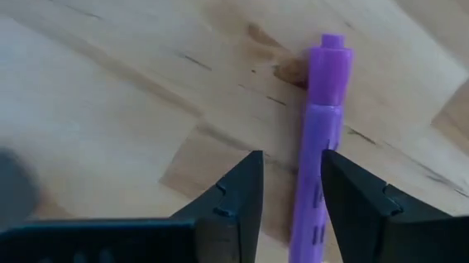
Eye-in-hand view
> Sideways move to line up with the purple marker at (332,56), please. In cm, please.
Right by 1.6 cm
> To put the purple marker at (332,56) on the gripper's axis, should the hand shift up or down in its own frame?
Up
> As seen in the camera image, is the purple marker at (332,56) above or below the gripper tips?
Above
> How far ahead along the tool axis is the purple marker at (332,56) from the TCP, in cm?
~1.8 cm
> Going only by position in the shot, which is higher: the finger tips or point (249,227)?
The finger tips
